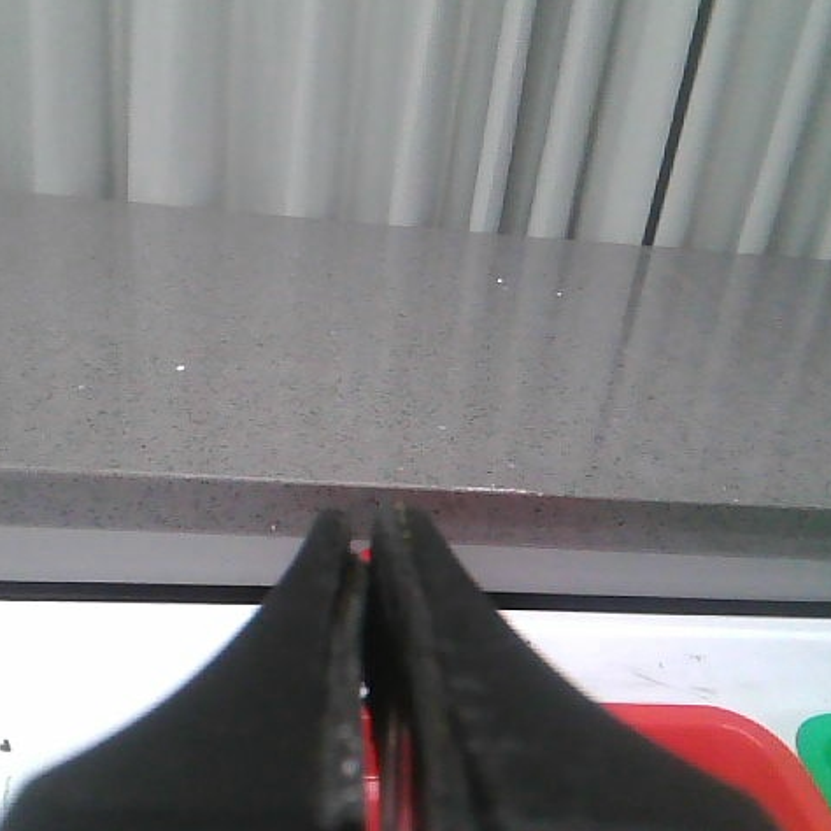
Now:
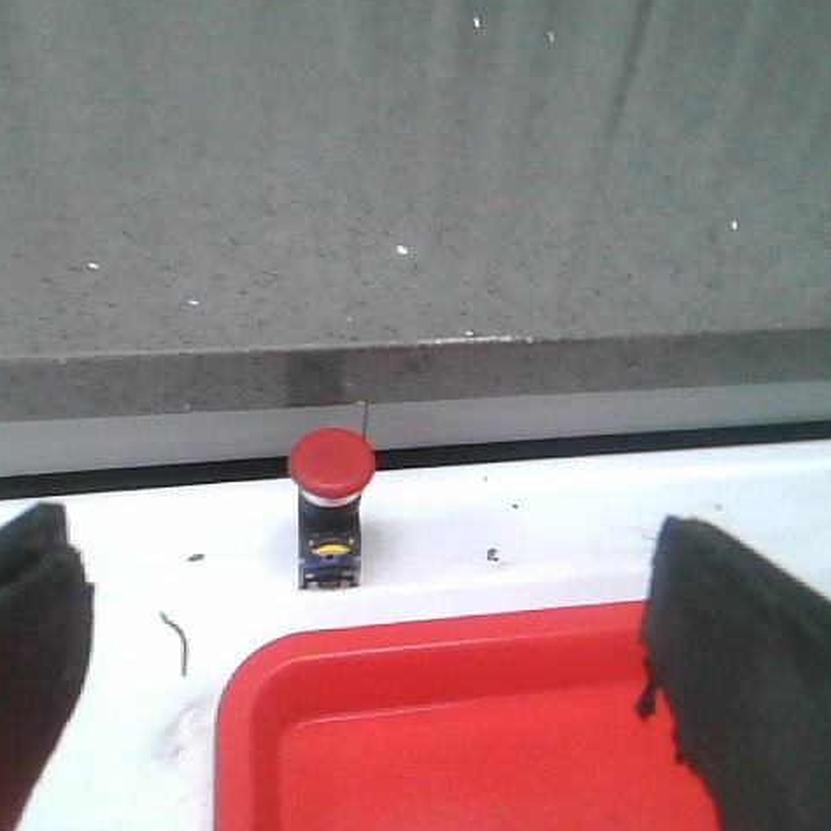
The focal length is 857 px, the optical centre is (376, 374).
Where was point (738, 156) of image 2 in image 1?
[709, 387]
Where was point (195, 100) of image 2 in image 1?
[282, 318]
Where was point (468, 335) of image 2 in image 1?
[493, 487]
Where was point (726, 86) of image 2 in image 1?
[701, 340]
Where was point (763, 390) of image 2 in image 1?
[731, 559]
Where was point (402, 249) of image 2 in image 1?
[441, 427]
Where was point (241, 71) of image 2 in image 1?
[316, 301]
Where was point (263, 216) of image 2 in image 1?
[335, 397]
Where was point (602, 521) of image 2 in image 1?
[600, 658]
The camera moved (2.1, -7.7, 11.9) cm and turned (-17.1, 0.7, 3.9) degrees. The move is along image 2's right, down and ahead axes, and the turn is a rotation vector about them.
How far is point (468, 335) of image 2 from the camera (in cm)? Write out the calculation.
Same point in image 1: (493, 487)
Lens distortion: small
With the camera's turn undone = (493, 487) rotated by (17.1, -0.7, -3.9) degrees = (482, 221)
Disparity in y = 221 - 335 = -114 px
Pixels from centre = 221 - 374 = -153 px
Depth = (focal length * move down - pixels from centre * move ahead) / disparity = (857 * (-7.7) - (-153) * 11.9) / (-114) = (-6598.9 - (-1820.7)) / (-114) = -4778.2 / (-114) = 41.9 cm
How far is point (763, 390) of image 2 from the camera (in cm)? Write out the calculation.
Same point in image 1: (731, 559)
Lens distortion: small
With the camera's turn undone = (731, 559) rotated by (17.1, -0.7, -3.9) degrees = (716, 276)
Disparity in y = 276 - 390 = -114 px
Pixels from centre = 276 - 374 = -98 px
Depth = (focal length * move down - pixels from centre * move ahead) / disparity = (857 * (-7.7) - (-98) * 11.9) / (-114) = (-6598.9 - (-1166.2)) / (-114) = -5432.7 / (-114) = 47.7 cm
